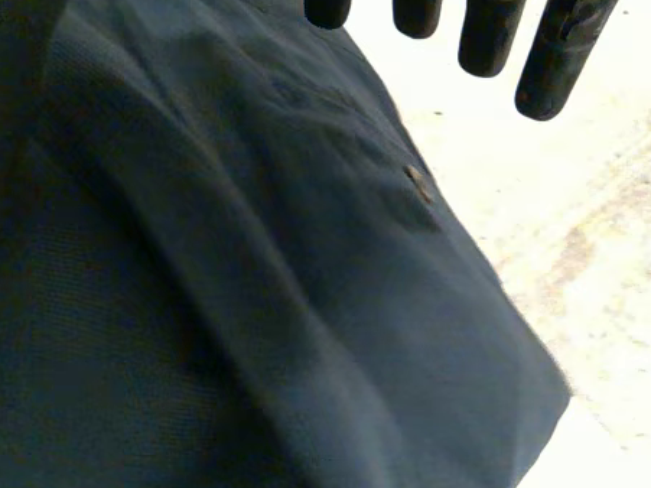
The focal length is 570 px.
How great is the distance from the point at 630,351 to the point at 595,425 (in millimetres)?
84

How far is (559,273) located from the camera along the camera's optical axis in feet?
2.08

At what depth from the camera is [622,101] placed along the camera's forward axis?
62.7cm

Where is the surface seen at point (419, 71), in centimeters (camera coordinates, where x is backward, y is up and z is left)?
(-75.3, 22.7, -12.3)

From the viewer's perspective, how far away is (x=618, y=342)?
598mm

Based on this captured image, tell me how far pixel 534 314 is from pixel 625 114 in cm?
23.8

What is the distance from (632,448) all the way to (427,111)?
0.45 metres

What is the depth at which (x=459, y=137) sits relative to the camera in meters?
0.71

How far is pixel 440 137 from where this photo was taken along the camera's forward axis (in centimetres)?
72.5

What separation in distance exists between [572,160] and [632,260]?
0.13m

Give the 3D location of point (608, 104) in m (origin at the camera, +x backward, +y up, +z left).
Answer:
(-0.634, 0.154, -0.311)

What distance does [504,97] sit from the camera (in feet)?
2.27

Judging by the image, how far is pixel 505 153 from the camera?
0.68m

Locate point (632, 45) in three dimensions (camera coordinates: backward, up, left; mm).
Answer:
(-630, 217, -336)

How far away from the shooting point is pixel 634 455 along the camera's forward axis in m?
0.58

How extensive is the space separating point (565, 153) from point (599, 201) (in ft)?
0.22

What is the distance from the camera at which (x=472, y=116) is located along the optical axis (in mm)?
709
